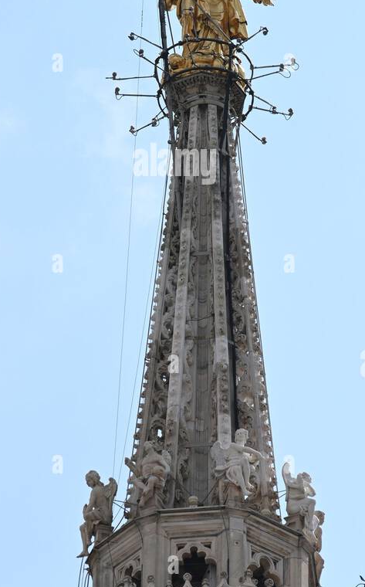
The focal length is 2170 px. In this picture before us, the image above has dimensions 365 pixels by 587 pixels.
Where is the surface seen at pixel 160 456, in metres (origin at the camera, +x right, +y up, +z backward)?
(-0.50, -3.61, -48.54)

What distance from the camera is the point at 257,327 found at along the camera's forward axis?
53312 mm

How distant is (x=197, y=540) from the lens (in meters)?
47.1

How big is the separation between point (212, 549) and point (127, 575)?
76.6 inches

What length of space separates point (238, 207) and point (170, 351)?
5.57 metres

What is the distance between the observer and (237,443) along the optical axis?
1907 inches

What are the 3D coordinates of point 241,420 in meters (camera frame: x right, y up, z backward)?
(1.39, -2.98, -51.12)

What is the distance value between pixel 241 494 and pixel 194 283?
818cm

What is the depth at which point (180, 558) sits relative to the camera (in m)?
46.8

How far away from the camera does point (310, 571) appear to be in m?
48.8

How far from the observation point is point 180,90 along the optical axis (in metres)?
57.9

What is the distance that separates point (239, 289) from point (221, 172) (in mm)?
3860

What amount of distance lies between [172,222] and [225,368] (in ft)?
19.3

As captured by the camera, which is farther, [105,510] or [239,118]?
[239,118]

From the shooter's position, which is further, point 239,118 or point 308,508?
point 239,118

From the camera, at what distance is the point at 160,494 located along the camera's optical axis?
48.0 meters

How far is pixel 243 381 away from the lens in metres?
51.9

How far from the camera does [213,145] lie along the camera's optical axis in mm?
56546

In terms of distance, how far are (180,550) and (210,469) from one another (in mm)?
3037

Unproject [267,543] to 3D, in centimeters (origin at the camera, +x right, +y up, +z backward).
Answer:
(185, -543, -4750)
